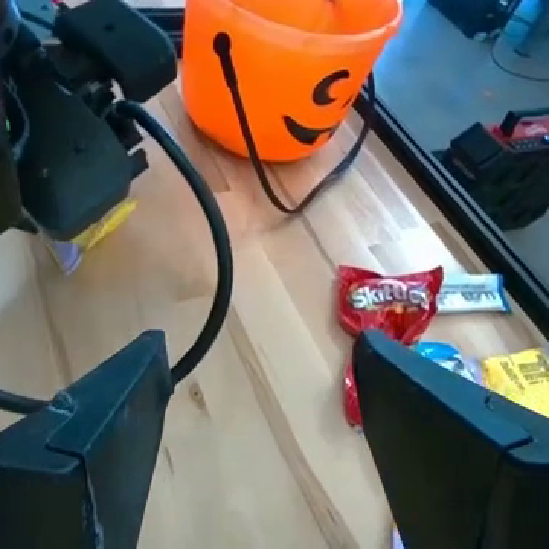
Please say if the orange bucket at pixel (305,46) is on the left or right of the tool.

right

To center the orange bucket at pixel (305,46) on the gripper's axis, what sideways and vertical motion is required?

right 1.7 inches, up 3.1 inches

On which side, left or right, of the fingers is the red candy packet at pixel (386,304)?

right

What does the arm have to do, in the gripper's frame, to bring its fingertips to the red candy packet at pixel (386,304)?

right 4.1 inches, down 3.5 inches, forward 8.8 inches

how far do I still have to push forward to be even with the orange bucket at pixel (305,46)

10.6 inches

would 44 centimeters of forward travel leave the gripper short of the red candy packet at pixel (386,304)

no

